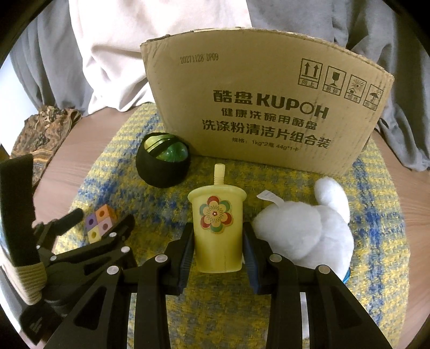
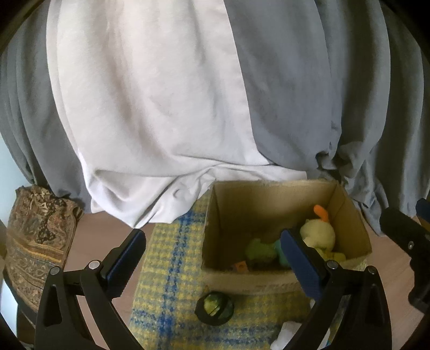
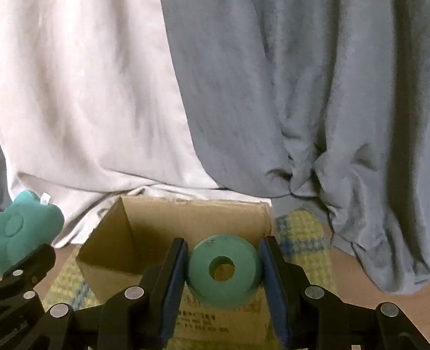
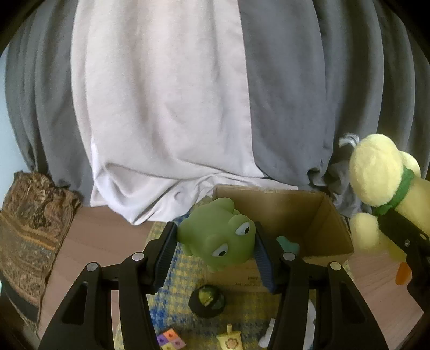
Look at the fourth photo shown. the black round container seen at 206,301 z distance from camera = 8.6 inches
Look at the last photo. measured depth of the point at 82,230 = 15.0 inches
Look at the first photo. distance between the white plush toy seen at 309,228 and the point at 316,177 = 4.8 inches
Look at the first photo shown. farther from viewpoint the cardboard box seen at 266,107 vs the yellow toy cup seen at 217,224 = the cardboard box
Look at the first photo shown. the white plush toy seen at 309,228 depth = 3.5 inches
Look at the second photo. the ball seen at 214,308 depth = 7.8 inches
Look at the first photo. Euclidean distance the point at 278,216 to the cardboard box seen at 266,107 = 3.7 inches
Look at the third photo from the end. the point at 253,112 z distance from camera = 13.9 inches
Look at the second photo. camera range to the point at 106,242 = 14.6 inches
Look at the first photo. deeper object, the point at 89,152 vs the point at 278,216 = the point at 89,152
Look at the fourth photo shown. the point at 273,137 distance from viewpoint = 15.2 inches
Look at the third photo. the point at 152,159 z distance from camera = 19.2 inches
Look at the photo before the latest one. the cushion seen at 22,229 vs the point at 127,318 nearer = the point at 127,318
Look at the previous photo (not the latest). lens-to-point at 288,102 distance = 16.3 inches
